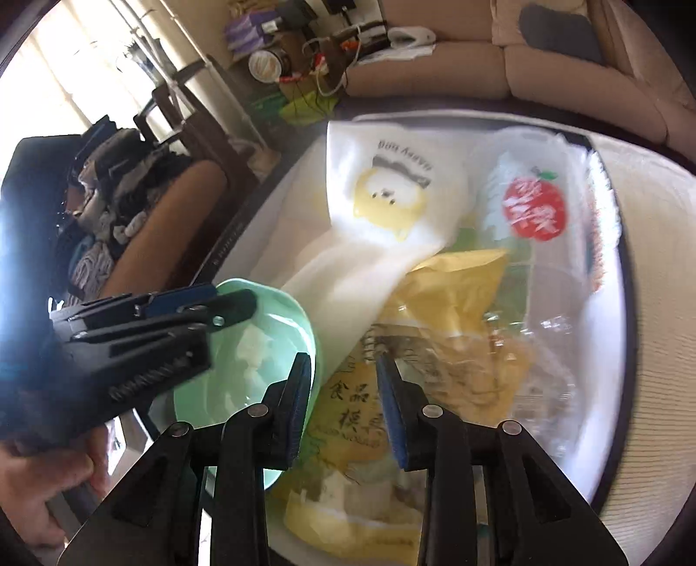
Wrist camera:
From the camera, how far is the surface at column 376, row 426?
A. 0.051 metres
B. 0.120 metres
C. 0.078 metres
B
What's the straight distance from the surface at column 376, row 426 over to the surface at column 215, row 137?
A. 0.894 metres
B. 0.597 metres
A
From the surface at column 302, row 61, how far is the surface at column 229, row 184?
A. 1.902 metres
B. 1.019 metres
B
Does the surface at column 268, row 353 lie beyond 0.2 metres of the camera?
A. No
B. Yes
A
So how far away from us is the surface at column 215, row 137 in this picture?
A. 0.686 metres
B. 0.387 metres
A
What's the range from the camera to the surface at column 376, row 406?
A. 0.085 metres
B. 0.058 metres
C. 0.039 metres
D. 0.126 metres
D
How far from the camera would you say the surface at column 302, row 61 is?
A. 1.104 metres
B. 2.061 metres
A
